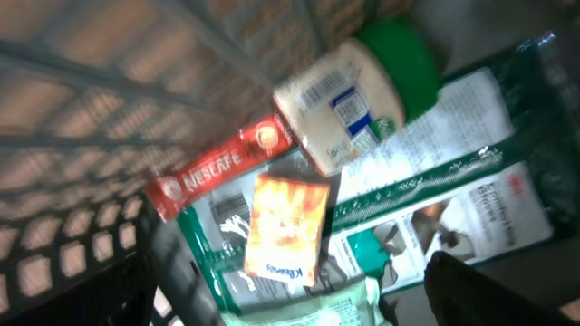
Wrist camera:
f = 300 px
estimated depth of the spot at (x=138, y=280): 0.084 meters
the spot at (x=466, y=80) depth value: 0.204 meters
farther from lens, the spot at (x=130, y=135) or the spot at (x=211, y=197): the spot at (x=211, y=197)
